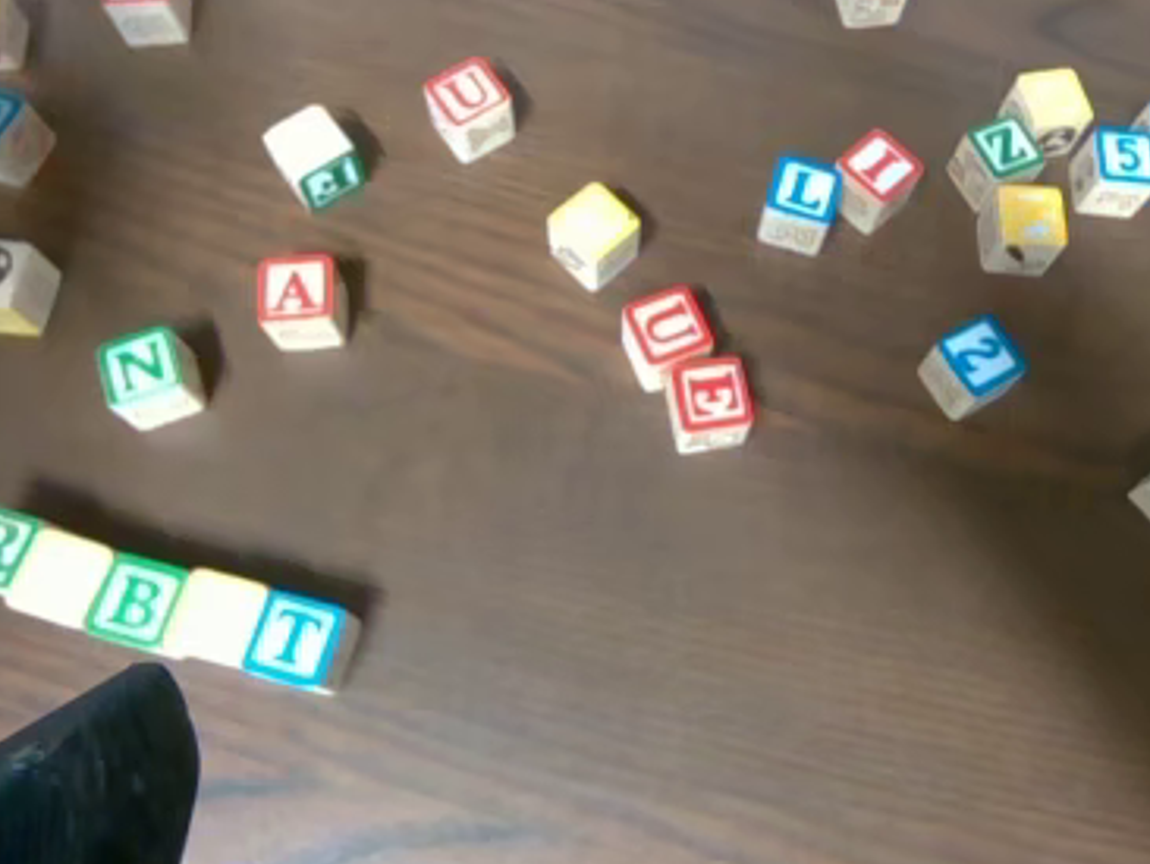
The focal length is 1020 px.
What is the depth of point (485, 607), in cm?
41.2
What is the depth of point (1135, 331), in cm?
48.1
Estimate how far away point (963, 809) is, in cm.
39.5
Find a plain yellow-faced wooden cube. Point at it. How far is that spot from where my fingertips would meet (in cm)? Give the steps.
Where the fingertips would meet: pixel (679, 739), depth ≈ 9.5 cm
Plain yellow-faced wooden cube: pixel (221, 607), depth ≈ 37.5 cm
Forward = object depth - fingertip depth = 37.5 - 9.5 = 28.0 cm
Right of the fingertips ≈ -17.0 cm
Down from the fingertips ≈ 5.5 cm
Total distance = √(forward² + right² + down²) = √(28.0² + (-17.0)² + 5.5²) = 33.2 cm
